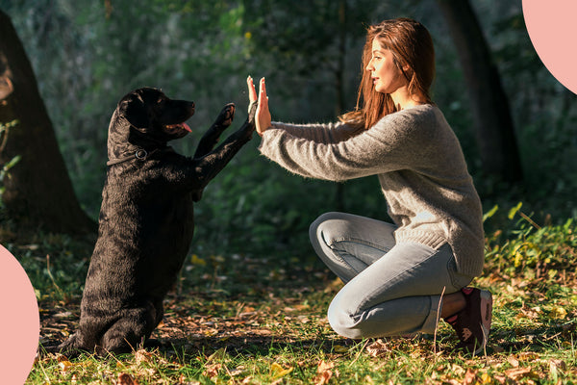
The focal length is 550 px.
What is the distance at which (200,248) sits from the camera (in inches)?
222

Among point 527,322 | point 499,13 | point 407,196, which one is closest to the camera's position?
point 407,196

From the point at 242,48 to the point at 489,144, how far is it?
12.6ft

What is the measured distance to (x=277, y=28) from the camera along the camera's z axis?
691 centimetres

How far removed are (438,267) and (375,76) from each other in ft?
3.08

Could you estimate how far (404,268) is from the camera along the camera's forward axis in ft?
7.93

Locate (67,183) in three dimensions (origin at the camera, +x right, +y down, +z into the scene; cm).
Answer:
(-193, -8, 477)

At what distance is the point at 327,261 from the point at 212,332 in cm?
83

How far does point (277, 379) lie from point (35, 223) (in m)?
3.23

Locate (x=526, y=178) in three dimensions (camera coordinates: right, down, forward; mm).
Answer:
(3537, -207, 8102)

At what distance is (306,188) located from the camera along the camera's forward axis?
708 cm

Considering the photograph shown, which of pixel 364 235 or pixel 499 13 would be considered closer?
pixel 364 235

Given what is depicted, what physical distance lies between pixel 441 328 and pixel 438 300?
0.50 meters

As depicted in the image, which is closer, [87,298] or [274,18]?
[87,298]

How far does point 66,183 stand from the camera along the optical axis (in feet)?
15.6

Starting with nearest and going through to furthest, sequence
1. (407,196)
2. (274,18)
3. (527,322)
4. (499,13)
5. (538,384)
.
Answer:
(538,384)
(407,196)
(527,322)
(274,18)
(499,13)

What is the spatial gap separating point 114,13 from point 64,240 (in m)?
5.19

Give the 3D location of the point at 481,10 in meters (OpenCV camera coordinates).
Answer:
(5.78, -5.46, 16.33)

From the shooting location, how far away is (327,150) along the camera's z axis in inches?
96.7

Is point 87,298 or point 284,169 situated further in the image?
point 284,169

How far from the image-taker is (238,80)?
8.77 metres

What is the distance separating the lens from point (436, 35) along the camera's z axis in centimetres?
1345

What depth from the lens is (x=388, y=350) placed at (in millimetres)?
2549
